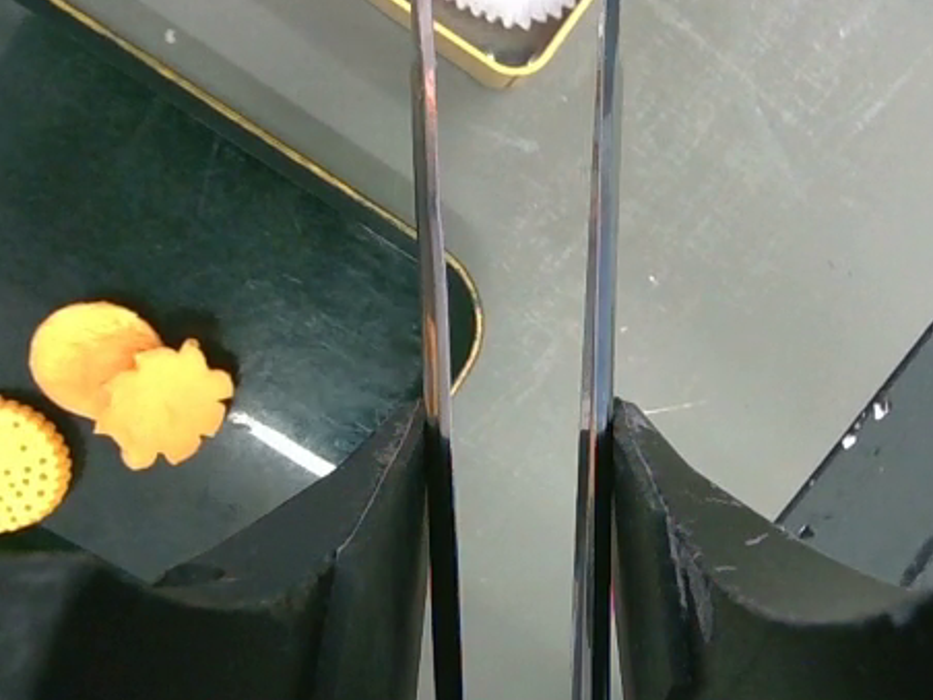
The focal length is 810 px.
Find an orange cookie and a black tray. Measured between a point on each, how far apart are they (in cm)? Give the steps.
Orange cookie: pixel (93, 339), depth ≈ 26.7 cm
Black tray: pixel (29, 172), depth ≈ 26.4 cm
Difference across the image ≈ 5.9 cm
Depth difference = 26.7 - 26.4 = 0.3 cm
Total distance = √(difference across the image² + depth difference²) = √(5.9² + 0.3²) = 5.9 cm
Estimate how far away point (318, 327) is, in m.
0.284
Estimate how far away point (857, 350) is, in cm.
31.0
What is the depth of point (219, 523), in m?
0.294
